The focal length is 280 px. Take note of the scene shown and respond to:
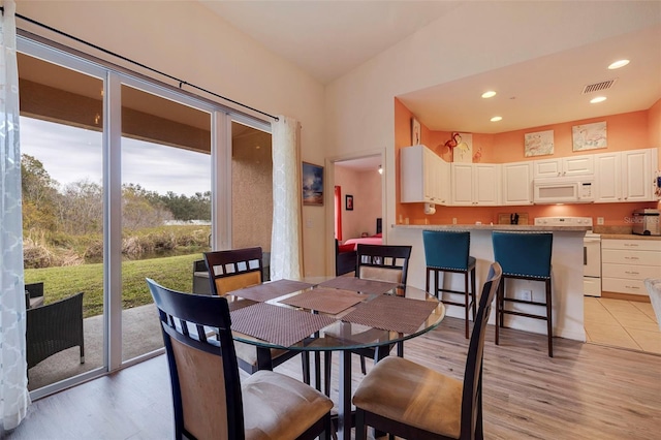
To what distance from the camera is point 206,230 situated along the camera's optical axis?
2.84 meters

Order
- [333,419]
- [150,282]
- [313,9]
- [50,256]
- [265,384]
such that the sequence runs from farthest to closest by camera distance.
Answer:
[313,9] → [50,256] → [333,419] → [265,384] → [150,282]

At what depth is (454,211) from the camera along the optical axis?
5391 mm

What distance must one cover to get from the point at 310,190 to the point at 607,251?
14.0 ft

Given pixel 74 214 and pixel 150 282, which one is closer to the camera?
pixel 150 282

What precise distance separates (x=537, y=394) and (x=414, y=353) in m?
0.85

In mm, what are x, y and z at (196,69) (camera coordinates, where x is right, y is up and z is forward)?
(-1244, 1398, 2635)

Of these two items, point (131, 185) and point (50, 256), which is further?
point (131, 185)

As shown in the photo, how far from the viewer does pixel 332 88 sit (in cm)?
435

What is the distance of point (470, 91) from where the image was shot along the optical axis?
140 inches

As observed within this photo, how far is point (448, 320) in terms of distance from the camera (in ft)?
10.6

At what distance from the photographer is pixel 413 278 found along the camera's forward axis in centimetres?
369

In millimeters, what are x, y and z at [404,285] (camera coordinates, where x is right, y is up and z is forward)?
(469, -417, 1799)

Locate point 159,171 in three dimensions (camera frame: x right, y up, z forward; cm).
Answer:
(-152, 43, 252)

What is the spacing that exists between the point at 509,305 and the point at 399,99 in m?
2.84

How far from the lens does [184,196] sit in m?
2.68

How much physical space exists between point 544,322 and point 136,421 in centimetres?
349

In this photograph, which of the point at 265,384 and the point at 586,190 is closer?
the point at 265,384

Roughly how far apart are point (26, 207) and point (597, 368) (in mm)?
4227

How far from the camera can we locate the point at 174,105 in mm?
2613

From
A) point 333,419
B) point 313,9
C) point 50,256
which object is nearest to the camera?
point 333,419

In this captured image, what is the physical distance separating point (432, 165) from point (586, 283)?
2809 mm

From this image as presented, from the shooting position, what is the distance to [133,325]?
2355 millimetres
